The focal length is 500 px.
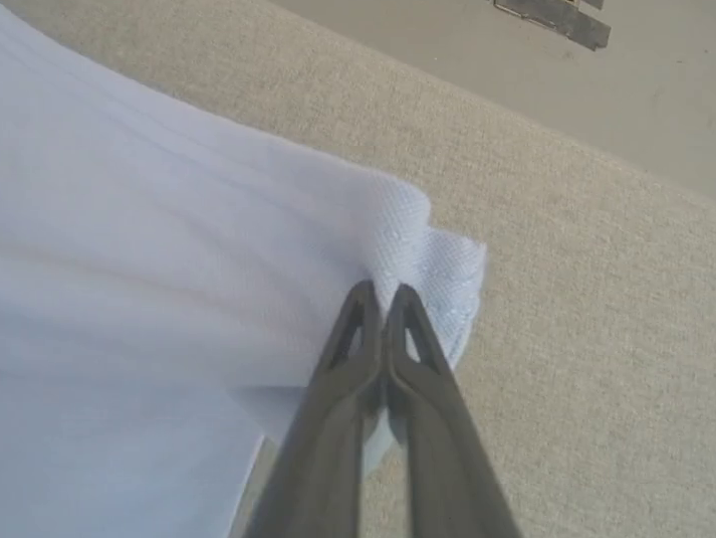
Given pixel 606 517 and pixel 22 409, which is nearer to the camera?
pixel 22 409

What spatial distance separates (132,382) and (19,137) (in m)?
0.107

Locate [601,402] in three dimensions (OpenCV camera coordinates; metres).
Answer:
(0.111, 0.061, 0.226)

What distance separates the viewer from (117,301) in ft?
0.593

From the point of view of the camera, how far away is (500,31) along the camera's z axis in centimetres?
65.5

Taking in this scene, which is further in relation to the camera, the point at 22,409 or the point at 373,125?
the point at 373,125

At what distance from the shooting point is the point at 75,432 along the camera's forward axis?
183mm

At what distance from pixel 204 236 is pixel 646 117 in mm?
693

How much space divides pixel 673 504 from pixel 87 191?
0.941ft

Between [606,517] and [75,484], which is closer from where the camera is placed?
[75,484]

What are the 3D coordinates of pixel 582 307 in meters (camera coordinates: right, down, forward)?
(0.107, 0.018, 0.233)

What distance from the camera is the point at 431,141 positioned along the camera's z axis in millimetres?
238

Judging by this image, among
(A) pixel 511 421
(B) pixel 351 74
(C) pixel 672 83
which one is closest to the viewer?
(A) pixel 511 421

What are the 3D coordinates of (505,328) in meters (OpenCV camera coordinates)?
(0.067, 0.027, 0.223)

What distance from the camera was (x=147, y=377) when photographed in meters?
0.187

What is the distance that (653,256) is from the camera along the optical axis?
24.9 centimetres

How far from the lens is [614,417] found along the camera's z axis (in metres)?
0.226

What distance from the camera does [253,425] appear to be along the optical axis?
0.190 meters

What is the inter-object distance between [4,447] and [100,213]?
90mm

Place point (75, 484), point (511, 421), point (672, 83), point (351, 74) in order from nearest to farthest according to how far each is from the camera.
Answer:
point (75, 484)
point (511, 421)
point (351, 74)
point (672, 83)

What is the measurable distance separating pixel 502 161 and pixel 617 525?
173mm

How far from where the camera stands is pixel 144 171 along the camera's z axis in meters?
0.197

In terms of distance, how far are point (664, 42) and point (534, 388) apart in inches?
27.92
